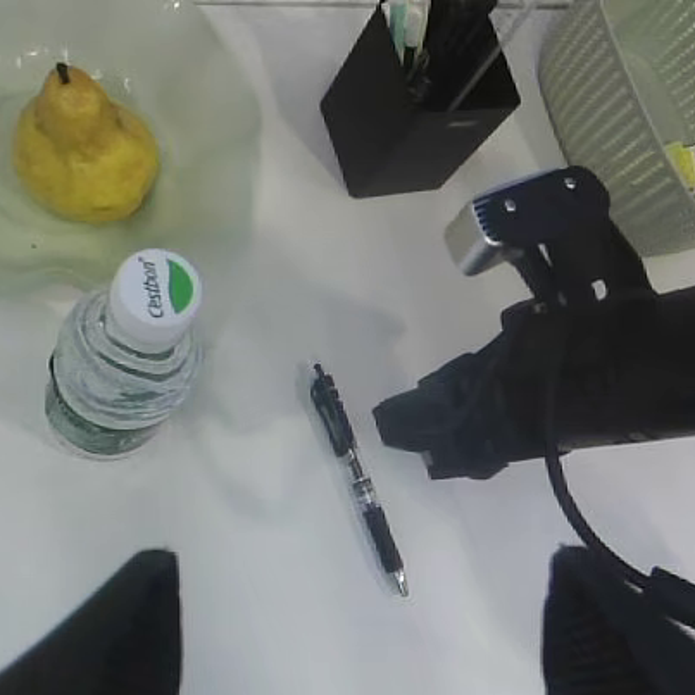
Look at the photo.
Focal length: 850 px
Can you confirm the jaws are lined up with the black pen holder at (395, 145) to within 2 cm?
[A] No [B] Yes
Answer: A
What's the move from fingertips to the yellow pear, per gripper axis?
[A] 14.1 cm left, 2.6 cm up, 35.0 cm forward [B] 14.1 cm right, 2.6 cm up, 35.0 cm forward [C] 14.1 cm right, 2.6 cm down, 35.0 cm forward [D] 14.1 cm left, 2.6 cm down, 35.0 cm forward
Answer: A
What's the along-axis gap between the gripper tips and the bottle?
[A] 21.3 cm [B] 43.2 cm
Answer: A
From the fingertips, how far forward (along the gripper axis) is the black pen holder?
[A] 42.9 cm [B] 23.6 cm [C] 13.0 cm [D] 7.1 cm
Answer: A
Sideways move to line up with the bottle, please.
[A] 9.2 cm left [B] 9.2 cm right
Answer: A
